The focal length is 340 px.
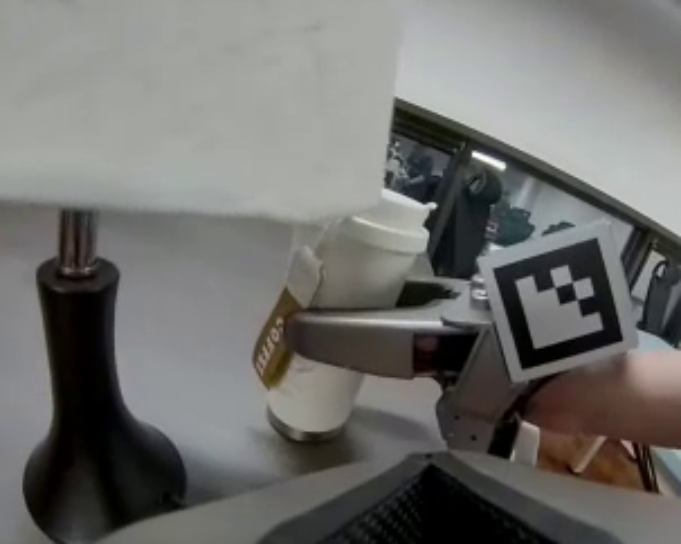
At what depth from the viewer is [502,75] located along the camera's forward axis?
1.653m

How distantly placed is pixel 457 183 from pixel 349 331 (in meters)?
2.121

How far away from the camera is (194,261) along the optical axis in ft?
1.755

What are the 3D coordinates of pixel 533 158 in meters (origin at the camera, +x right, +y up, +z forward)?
(1.150, 0.717, 1.793)

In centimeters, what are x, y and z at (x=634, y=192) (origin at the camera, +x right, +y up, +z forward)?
(189.0, 55.8, 166.8)

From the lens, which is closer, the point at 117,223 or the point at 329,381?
the point at 329,381

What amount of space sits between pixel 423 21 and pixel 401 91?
43.3 cm

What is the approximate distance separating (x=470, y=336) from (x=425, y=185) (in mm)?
2194

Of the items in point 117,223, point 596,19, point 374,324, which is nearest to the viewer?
point 374,324

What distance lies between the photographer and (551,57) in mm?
1552

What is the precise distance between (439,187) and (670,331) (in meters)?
2.572

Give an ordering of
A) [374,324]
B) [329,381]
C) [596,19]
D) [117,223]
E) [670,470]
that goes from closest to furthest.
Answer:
[374,324]
[329,381]
[670,470]
[117,223]
[596,19]

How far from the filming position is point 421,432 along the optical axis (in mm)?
307

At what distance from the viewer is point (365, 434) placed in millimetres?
291

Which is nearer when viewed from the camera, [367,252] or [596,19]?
[367,252]

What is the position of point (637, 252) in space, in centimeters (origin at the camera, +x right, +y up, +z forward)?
(226.6, 17.1, 199.3)

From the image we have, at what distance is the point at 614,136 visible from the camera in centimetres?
160.0

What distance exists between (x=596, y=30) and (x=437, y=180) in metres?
1.433

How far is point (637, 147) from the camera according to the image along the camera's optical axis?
1.581 metres

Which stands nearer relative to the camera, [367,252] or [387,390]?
[367,252]

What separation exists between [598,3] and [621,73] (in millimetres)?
472

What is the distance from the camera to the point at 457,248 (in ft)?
4.963

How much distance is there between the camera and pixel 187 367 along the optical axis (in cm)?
31.9
